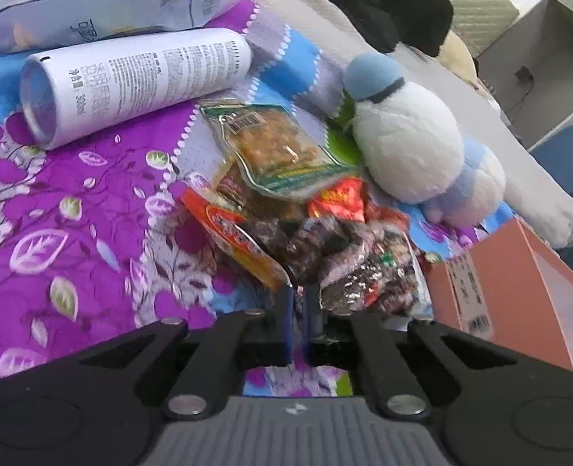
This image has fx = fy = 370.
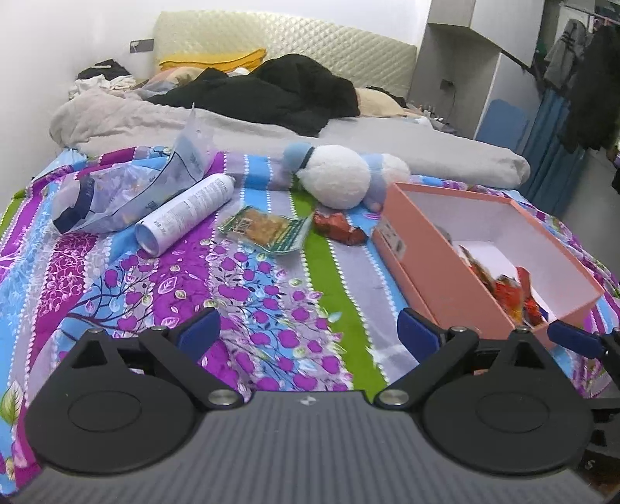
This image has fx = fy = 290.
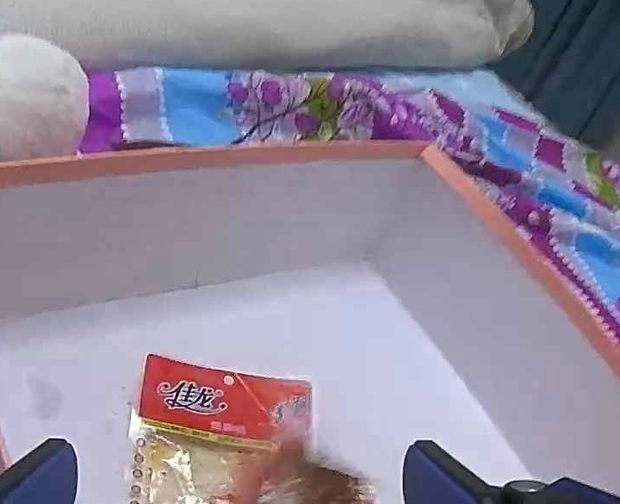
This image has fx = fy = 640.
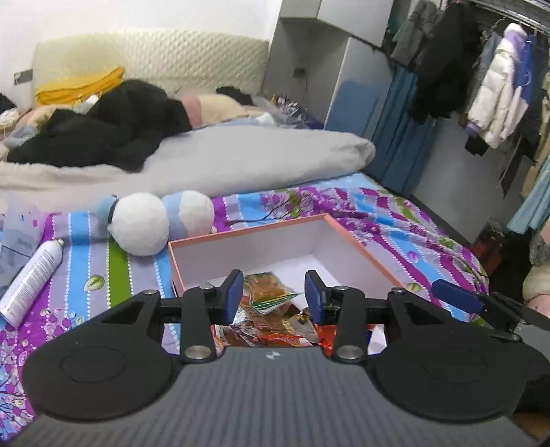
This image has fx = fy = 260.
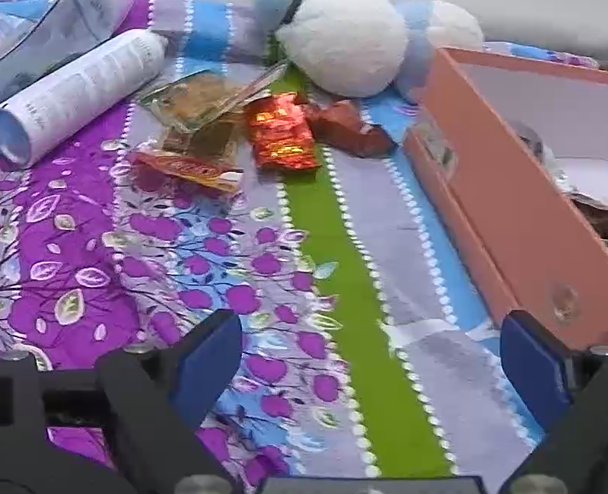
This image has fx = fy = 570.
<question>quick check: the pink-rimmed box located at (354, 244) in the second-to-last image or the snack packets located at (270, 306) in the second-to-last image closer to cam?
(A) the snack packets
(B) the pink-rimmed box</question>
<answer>A</answer>
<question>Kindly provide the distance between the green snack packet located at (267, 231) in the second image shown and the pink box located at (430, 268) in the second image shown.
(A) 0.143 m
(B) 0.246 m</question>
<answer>B</answer>
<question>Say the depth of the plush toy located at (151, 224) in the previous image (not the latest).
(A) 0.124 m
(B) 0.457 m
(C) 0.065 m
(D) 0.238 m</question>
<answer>B</answer>
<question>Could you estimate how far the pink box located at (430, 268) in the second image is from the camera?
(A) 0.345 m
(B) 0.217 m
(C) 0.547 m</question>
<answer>A</answer>
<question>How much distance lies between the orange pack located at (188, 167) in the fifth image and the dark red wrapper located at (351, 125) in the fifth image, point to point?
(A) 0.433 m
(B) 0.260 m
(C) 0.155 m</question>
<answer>C</answer>
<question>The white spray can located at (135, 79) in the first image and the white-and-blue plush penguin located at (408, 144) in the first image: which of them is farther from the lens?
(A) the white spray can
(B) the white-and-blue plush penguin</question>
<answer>B</answer>
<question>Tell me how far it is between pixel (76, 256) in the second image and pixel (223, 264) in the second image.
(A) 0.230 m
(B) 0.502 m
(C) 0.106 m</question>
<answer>A</answer>
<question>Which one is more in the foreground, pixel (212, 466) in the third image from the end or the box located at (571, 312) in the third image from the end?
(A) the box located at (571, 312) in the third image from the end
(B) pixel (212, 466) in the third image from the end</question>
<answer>B</answer>
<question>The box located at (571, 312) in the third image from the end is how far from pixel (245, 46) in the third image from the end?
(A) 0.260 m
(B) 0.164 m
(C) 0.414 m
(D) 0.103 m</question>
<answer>C</answer>
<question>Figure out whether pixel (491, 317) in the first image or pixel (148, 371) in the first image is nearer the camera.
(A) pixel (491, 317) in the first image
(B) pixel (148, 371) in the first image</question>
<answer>B</answer>
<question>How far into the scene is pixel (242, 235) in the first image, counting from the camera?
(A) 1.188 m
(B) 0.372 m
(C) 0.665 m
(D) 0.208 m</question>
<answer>D</answer>
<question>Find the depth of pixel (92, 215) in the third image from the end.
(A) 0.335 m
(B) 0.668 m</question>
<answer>A</answer>
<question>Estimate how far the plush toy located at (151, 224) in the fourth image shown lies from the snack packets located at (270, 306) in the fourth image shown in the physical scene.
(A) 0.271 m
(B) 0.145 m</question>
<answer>A</answer>
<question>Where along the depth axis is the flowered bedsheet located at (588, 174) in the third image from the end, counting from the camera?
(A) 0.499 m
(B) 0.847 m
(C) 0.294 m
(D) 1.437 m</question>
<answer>B</answer>
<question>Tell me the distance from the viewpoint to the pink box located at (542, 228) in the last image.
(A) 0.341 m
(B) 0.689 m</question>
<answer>A</answer>
